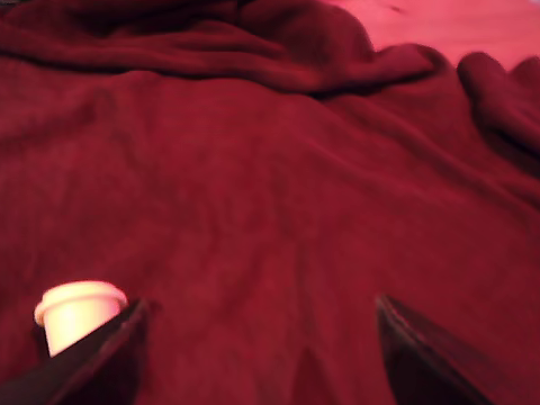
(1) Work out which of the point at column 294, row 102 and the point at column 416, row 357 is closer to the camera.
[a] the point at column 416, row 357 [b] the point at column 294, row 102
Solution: a
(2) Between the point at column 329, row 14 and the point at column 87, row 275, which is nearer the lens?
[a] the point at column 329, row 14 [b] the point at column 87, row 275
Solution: b
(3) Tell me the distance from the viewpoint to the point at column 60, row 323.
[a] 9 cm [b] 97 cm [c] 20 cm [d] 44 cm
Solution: c
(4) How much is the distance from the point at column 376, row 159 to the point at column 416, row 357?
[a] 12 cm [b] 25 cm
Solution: b
